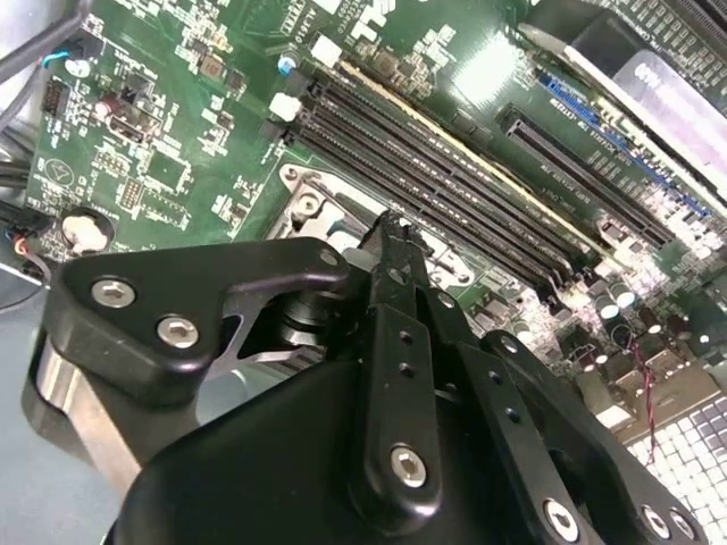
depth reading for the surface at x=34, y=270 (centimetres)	21.7
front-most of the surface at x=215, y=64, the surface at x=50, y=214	surface at x=215, y=64
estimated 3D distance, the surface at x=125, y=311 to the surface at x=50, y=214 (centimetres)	18.0
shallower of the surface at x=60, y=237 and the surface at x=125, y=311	surface at x=125, y=311
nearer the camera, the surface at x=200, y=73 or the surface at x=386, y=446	surface at x=386, y=446
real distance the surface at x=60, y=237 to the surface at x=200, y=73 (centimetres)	11.4
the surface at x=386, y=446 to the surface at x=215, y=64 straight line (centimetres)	15.2
